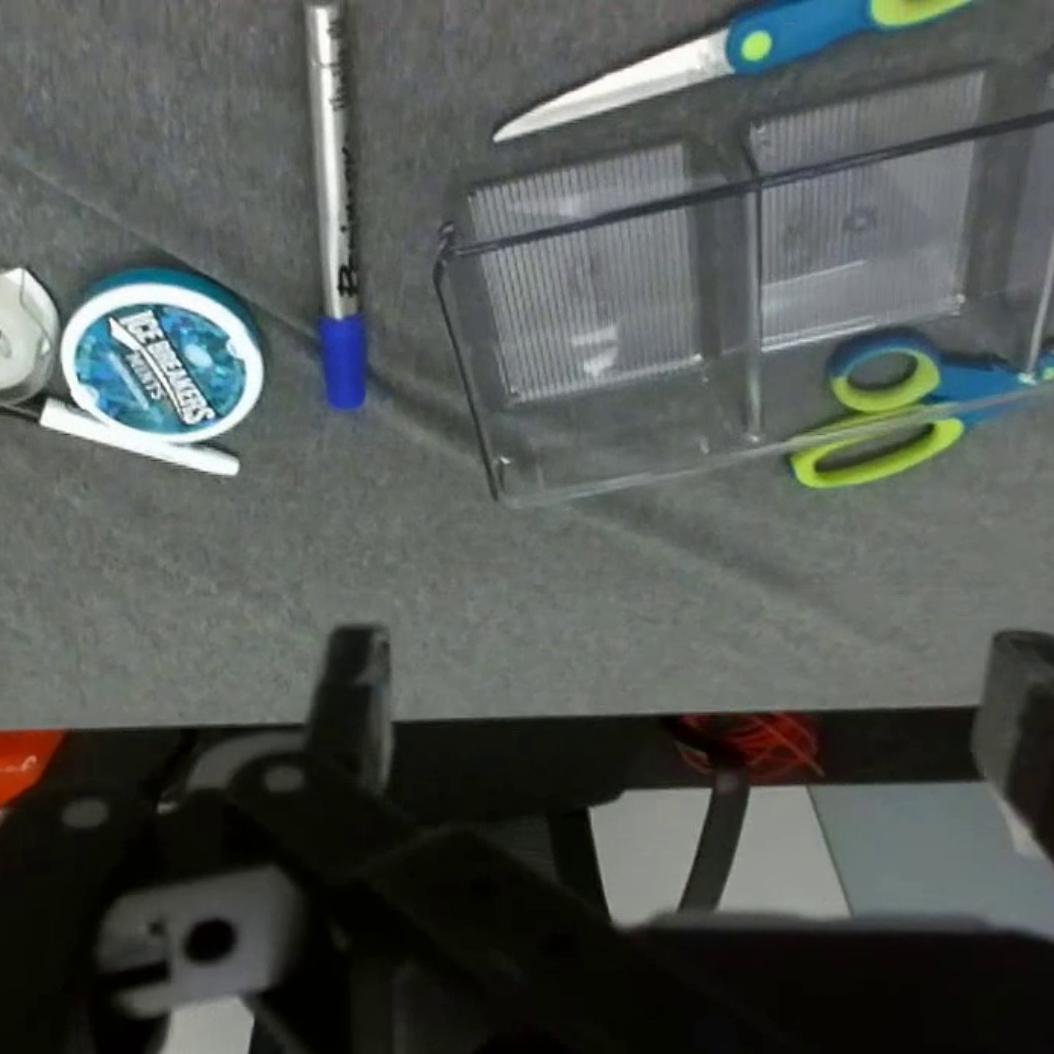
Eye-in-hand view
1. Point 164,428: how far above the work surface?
about 1.6 centimetres
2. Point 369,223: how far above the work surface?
about 0.0 centimetres
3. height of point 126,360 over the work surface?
about 1.6 centimetres
